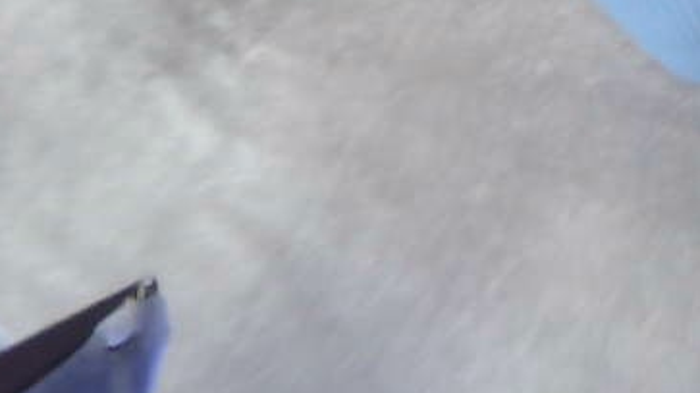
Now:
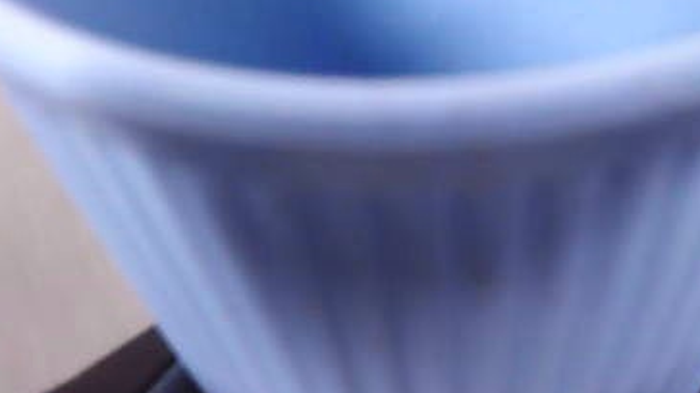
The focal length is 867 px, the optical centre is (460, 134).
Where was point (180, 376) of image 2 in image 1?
on the gripper
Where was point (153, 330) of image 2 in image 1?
on the gripper
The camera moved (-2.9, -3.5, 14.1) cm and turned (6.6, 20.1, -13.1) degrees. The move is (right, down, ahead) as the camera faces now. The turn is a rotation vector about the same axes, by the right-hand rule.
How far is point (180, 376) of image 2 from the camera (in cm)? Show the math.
Same point in image 1: it moves with the camera, so can't triangulate
Estimated depth ≈ 10.0 cm
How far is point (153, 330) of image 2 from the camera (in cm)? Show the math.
Same point in image 1: it moves with the camera, so can't triangulate
Estimated depth ≈ 11.1 cm
